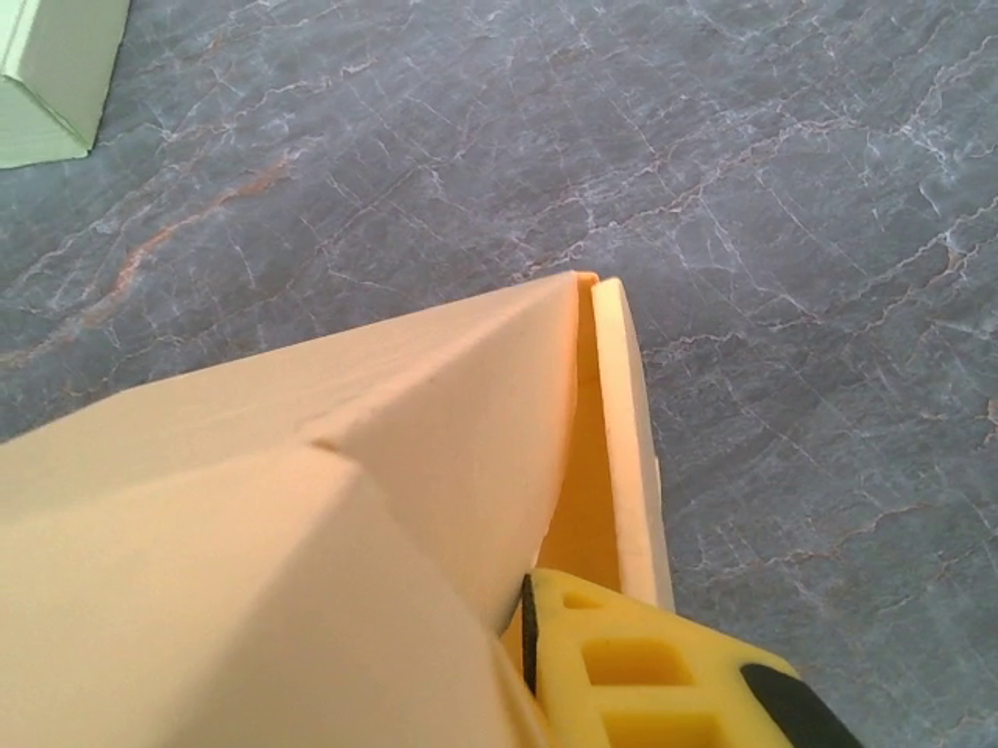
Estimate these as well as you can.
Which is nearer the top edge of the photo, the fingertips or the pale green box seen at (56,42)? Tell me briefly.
The pale green box seen at (56,42) is closer to the top edge than the fingertips.
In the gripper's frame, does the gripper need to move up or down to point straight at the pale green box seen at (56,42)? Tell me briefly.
It's up in the gripper's frame.
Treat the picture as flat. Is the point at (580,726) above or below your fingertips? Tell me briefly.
The point at (580,726) appears below the fingertips in the picture.
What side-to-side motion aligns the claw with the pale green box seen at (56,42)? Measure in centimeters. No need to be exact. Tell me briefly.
Close to 19 centimetres to the left.
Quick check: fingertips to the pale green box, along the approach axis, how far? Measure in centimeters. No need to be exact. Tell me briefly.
21 centimetres in the pointing direction.
